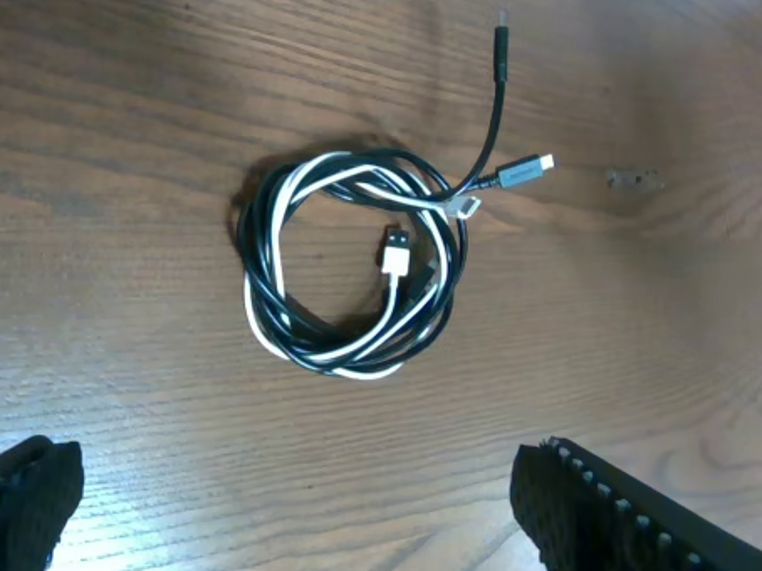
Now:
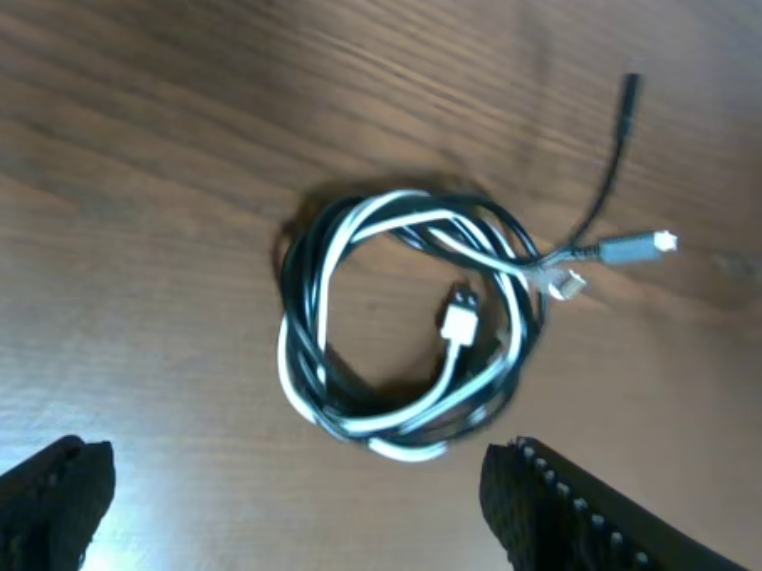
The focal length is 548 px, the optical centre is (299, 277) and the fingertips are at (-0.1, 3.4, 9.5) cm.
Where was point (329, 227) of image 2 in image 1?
[271, 193]
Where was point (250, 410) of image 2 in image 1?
[231, 358]
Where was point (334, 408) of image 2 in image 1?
[302, 346]
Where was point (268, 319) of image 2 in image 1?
[233, 279]
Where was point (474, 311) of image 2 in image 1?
[406, 246]
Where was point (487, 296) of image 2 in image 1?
[415, 232]
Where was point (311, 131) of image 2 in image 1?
[243, 114]
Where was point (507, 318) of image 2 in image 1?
[434, 247]
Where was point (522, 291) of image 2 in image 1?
[442, 222]
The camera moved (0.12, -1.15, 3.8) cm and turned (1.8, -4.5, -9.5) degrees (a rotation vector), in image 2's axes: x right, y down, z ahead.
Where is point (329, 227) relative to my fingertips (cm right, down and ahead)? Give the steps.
Match in image 1: (271, 193)
Lens distortion: small, but the shift is too small to rely on once the turn is undone
Depth ≈ 21.7 cm
Right of the camera = (x − centre x) × depth / focal length = (329 − 299) × 21.7 / 548 = 1.2 cm
Down from the camera = (y − centre y) × depth / focal length = (227 − 277) × 21.7 / 548 = -2.0 cm
From the fingertips = (right, down, depth) − fingertips = (1.2, -2.0, 21.7) − (-0.1, 3.4, 9.5) = (1.3, -5.4, 12.2) cm
Between the fingers? no
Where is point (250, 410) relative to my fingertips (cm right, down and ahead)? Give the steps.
Match in image 1: (231, 358)
Lens distortion: small
With the camera's turn undone = (231, 358) rotated by (-1.8, 4.5, 9.5) degrees = (260, 366)
Disparity in y = 366 − 410 = -44 px
Pixels from centre = 366 − 277 = 89 px
Depth = (focal length × move down − pixels from centre × move ahead) / disparity = (548 × (-1.15) − 89 × 3.8) / (-44) = (-630.2 − 338.2) / (-44) = -968.4 / (-44) = 22.0 cm
Right of the camera = (x − centre x) × depth / focal length = (250 − 299) × 22.0 / 548 = -2.0 cm
Down from the camera = (y − centre y) × depth / focal length = (410 − 277) × 22.0 / 548 = 5.3 cm
From the fingertips = (right, down, depth) − fingertips = (-2.0, 5.3, 22.0) − (-0.1, 3.4, 9.5) = (-1.9, 1.9, 12.5) cm
Between the fingers? no
